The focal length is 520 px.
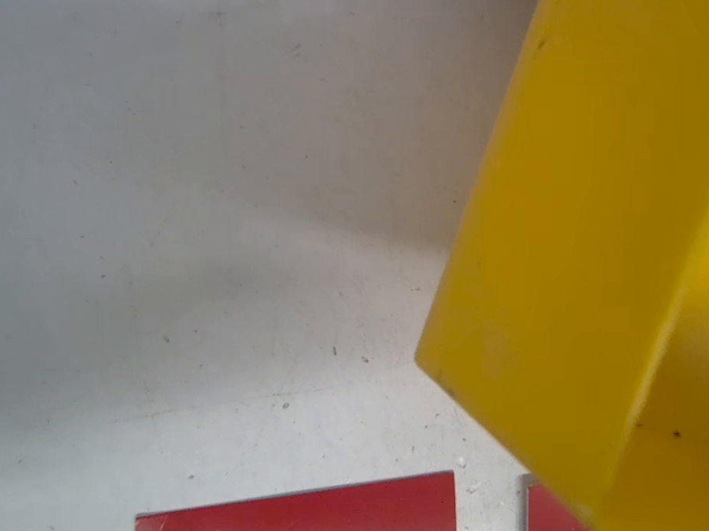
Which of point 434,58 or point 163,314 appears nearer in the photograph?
point 163,314

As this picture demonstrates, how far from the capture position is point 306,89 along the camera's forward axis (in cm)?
15.8

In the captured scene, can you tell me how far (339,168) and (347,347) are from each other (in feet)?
0.17

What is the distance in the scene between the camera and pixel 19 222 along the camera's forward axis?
134 mm

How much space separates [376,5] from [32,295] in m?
0.13

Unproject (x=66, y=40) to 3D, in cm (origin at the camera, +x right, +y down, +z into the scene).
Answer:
(-7.4, -5.4, 13.8)

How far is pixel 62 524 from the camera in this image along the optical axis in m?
0.14

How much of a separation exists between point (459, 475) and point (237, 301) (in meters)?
0.09

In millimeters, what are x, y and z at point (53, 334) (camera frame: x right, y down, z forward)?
(-77, 17, 136)

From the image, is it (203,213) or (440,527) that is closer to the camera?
(203,213)

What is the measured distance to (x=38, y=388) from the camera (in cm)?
13.5

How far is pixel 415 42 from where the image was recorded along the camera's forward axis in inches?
6.64

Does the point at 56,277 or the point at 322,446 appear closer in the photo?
the point at 56,277

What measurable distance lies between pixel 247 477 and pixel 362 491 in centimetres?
3.6

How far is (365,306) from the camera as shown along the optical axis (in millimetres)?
163

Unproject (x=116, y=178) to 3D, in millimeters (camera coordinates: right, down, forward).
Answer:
(-63, -21, 141)

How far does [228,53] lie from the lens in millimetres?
151

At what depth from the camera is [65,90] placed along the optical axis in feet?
0.45

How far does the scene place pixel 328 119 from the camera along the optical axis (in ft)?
0.52

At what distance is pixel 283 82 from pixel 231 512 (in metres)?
0.12

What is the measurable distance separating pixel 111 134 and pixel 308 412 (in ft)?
0.30
